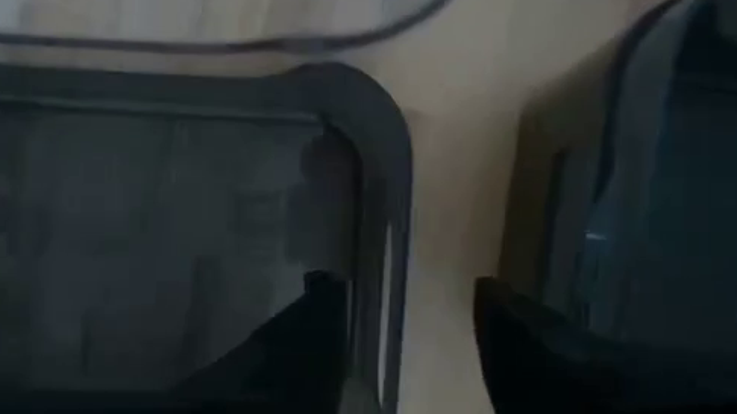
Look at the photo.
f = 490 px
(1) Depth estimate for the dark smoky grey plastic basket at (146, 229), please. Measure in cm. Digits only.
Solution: 15.9
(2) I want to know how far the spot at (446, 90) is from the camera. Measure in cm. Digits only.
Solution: 19.2
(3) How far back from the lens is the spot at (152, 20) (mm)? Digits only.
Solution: 179
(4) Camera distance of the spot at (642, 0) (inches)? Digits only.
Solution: 7.5
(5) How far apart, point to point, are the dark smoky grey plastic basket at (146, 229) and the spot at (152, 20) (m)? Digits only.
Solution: 0.078
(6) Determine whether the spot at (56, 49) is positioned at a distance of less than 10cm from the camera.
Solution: No
